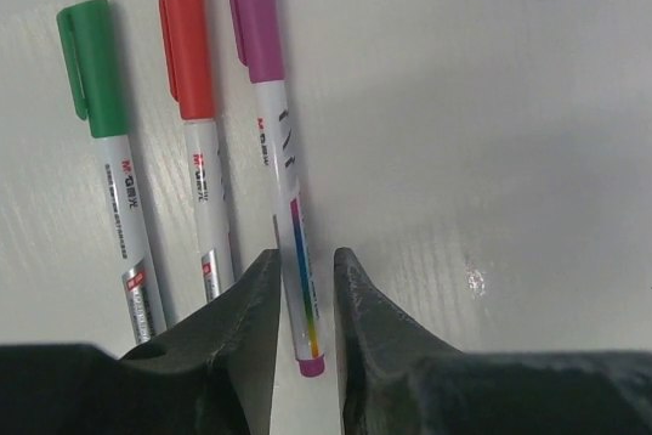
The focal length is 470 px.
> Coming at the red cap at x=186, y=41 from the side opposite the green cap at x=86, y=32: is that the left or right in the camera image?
right
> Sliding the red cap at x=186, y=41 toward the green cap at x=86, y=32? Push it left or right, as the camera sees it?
left
